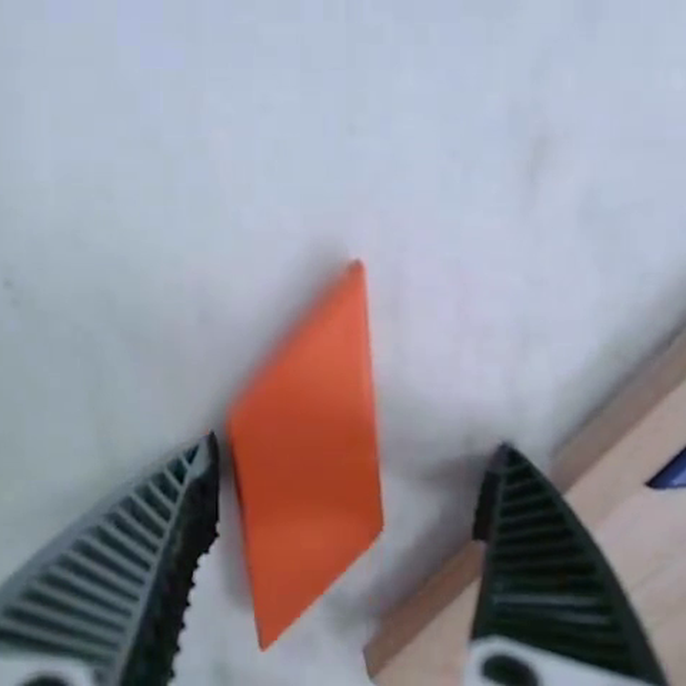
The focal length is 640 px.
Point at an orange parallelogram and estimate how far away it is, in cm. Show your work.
Pixel: (310, 458)
Edge pixels: (233, 461), (378, 449)
Size in pixels = sqrt((378 - 233)^2 + (461 - 449)^2) = 145 px
Actual size: about 2.5 cm
Depth = focal length * actual size / size in pixels = 640 * 2.5 / 145 = 11.0 cm
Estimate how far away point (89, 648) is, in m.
0.082
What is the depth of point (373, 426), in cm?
11.0
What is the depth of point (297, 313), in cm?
10.9
